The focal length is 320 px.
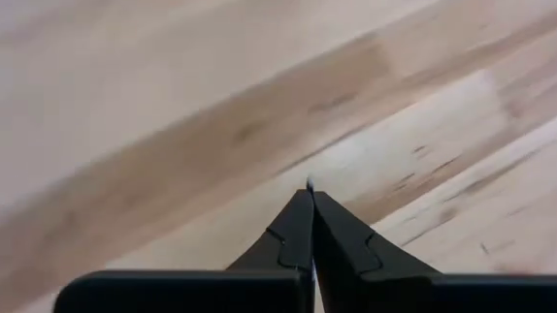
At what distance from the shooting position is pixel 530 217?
173mm

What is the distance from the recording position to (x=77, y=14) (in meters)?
0.14

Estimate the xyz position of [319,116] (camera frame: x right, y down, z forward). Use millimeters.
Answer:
(20, -20, 155)

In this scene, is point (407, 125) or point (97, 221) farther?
point (407, 125)

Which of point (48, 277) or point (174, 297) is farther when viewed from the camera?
point (48, 277)

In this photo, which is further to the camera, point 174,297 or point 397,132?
point 397,132

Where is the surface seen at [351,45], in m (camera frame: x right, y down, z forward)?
(0.037, -0.057, 0.159)

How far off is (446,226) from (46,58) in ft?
0.68

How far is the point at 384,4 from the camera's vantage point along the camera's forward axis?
16.3 cm

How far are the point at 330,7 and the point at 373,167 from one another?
0.08m

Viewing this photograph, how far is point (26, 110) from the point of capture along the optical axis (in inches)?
5.24

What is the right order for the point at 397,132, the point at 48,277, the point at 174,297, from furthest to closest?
the point at 397,132
the point at 48,277
the point at 174,297

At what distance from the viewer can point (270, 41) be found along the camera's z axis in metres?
0.15

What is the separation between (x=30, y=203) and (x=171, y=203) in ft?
0.19

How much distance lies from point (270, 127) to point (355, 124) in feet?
0.14

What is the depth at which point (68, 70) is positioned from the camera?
13.6 cm

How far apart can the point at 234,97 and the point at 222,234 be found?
64mm

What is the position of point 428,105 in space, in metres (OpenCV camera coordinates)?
(0.079, -0.027, 0.165)

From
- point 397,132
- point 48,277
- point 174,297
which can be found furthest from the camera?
point 397,132

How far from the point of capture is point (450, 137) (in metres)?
0.17

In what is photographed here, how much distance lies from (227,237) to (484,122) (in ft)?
0.49

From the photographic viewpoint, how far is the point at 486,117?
171mm

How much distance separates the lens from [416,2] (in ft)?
0.54
